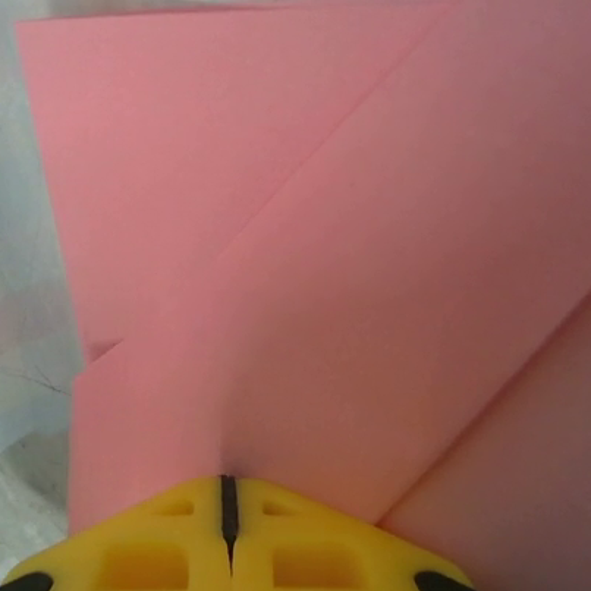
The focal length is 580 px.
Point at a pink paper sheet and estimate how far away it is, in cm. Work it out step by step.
Position in the image: (398, 282)
Opposite edges: (308, 158), (517, 370)
Apparent size = √((517 - 308)² + (370 - 158)²) = 298 px
Real size ≈ 2.9 cm
Depth = focal length · real size / apparent size = 580 · 2.9 / 298 = 5.6 cm
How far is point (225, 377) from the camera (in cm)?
8.4
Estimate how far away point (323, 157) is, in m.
0.060
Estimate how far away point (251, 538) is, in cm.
7.0
